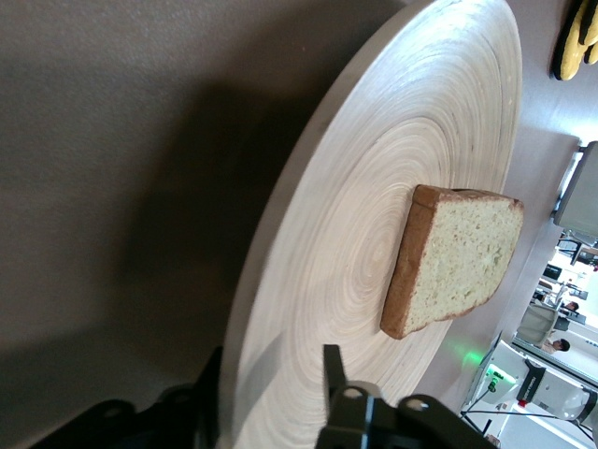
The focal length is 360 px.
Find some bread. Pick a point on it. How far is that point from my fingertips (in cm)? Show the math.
Where the fingertips would meet: pixel (279, 365), depth: about 16.4 cm
Bread: pixel (462, 233), depth: about 25.2 cm
Ahead = object depth - fingertip depth = 25.2 - 16.4 = 8.8 cm
Right of the fingertips: about 12.2 cm
Down from the fingertips: about -5.9 cm
Total distance = sqrt(ahead^2 + right^2 + down^2) = sqrt(8.8^2 + 12.2^2 + (-5.9)^2) = 16.2 cm
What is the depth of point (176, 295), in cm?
14.7
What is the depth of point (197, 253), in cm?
14.8
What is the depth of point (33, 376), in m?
0.116
